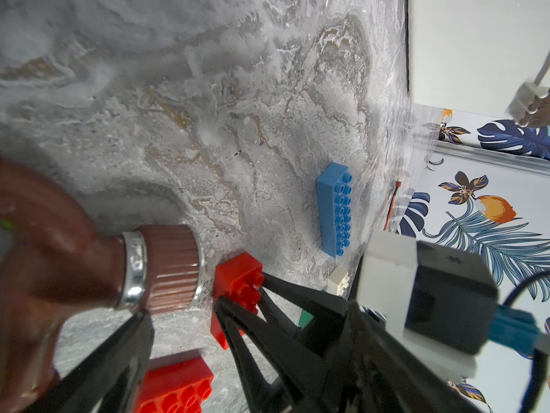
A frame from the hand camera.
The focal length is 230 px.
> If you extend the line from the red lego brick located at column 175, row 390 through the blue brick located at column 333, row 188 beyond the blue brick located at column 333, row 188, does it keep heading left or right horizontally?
right
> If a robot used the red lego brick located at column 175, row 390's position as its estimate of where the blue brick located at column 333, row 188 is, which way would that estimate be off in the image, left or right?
left
